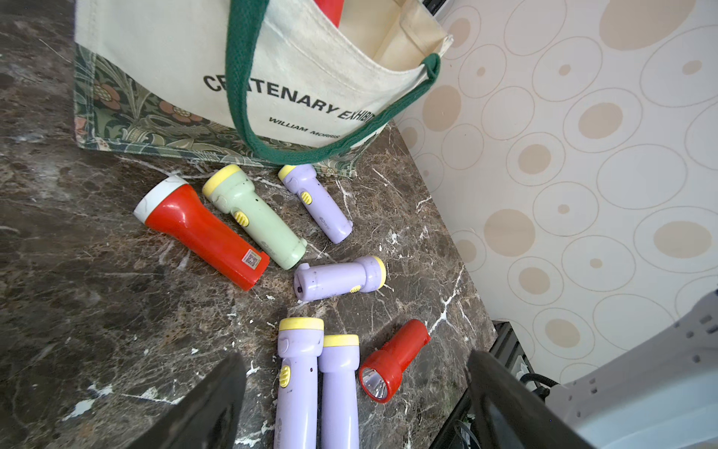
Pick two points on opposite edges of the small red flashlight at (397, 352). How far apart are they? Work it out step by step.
Real span ≈ 11.8 cm
Opposite edges: (367, 394), (420, 321)
Apparent span = √((420 − 367)² + (394 − 321)²) = 90 px
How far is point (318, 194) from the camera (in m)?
0.336
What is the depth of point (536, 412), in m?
0.065
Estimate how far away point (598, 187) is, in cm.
46.9
